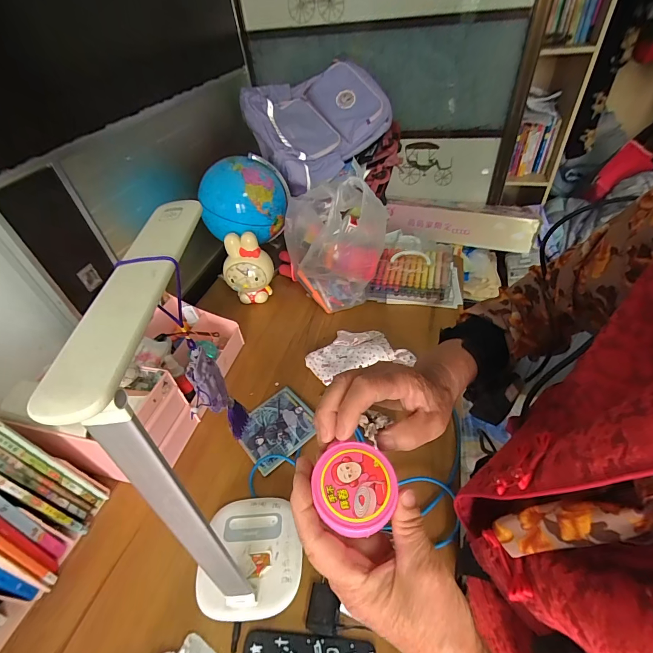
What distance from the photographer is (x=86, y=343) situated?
0.244 metres

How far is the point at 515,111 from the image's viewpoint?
1092 millimetres

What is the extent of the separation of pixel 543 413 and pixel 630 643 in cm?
18.1

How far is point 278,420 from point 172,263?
445 millimetres

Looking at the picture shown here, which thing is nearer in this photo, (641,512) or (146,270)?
(641,512)

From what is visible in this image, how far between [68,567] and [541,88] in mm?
2281

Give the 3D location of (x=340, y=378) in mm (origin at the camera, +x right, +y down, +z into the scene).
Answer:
(11, 42, 281)

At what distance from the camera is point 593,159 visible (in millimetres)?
1774

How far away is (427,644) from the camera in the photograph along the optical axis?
0.693ft

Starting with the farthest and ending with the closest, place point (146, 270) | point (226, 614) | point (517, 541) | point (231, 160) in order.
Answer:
point (231, 160) → point (226, 614) → point (146, 270) → point (517, 541)

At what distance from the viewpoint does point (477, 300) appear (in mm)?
1188

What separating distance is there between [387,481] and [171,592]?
0.443m

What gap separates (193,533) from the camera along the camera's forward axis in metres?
0.339

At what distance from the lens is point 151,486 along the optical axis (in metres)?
0.289

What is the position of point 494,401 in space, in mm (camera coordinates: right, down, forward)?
(171, 76, 358)

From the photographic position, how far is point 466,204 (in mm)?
1286

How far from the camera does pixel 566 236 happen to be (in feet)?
4.869

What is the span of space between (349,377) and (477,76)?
1118 millimetres

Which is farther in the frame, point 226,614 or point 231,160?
point 231,160

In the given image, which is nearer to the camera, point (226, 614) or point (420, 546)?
point (420, 546)

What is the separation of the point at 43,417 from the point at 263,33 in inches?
47.26

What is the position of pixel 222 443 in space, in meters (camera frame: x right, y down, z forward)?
(-0.192, 0.217, 0.650)

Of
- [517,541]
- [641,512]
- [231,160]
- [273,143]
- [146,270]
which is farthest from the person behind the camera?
[273,143]
